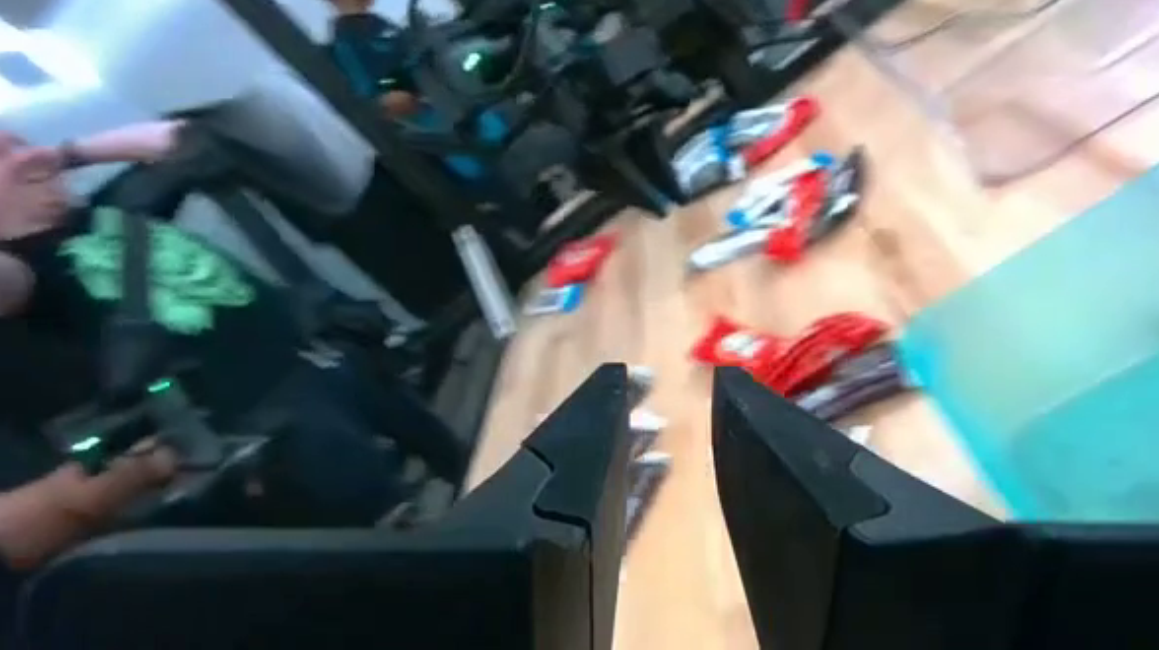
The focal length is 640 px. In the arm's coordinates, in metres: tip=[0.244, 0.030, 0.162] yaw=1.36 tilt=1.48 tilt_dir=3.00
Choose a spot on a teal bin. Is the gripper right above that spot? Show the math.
Teal bin: pixel (1081, 361)
Spot straight below the gripper: below the image
Offset right in the image ≈ 0.084 m
Offset up in the image ≈ 0.113 m
Image right, in the arm's axes = (cos(yaw), sin(yaw)) = (cos(1.36), sin(1.36)) = (0.209, 0.978)
Image up, in the arm's axes = (-sin(yaw), cos(yaw)) = (-0.978, 0.209)
Move = offset right * image right + offset up * image up = 0.084 * (0.209, 0.978) + 0.113 * (-0.978, 0.209) = (-0.093, 0.106) m
Target = tip + move = (0.244, 0.030) + (-0.093, 0.106) = (0.151, 0.136) m
Length of the move = sqrt((-0.093)^2 + 0.106^2) = 0.141 m
Lined up (within 0.02 m)? 0.141 >= 0.02, so no
